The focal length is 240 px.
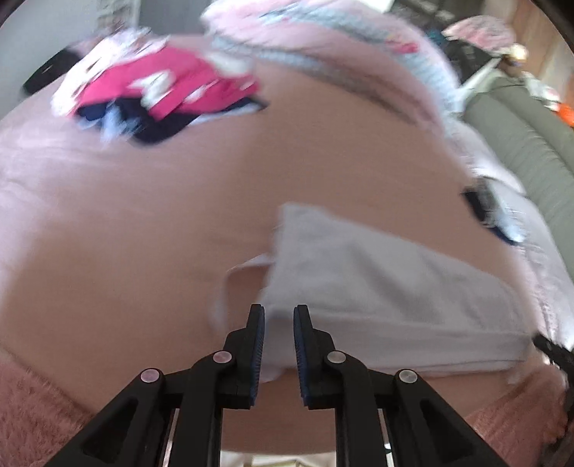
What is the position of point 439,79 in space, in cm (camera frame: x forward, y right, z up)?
(56.9, 53.1, 54.5)

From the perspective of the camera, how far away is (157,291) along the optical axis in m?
0.147

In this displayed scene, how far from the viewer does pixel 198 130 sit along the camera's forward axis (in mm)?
278

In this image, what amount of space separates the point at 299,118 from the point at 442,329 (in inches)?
14.68

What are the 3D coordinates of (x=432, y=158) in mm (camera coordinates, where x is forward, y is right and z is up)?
(505, 374, 196)

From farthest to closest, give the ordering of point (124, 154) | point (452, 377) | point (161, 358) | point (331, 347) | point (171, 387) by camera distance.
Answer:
point (124, 154)
point (452, 377)
point (161, 358)
point (331, 347)
point (171, 387)

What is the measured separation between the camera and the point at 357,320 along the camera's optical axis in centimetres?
14.6

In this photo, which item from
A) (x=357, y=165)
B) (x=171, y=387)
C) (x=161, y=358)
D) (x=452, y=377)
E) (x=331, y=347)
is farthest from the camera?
(x=357, y=165)

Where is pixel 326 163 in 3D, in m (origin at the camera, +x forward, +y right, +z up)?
(0.309, 0.054, 0.094)

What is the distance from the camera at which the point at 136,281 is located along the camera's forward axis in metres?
0.145

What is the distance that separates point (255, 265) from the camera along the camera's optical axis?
0.181m

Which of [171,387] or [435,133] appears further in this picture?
[435,133]

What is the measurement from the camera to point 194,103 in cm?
27.0

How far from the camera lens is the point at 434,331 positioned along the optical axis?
16.3 centimetres

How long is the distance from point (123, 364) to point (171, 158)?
210 millimetres

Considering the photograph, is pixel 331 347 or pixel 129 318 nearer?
pixel 331 347

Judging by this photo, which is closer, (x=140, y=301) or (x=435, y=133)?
(x=140, y=301)

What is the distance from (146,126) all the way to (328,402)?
0.310 meters

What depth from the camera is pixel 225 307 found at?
156mm

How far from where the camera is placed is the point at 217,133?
285 mm

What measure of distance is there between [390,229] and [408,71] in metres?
0.657

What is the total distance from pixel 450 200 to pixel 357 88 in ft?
1.670

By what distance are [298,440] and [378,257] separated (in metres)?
0.152
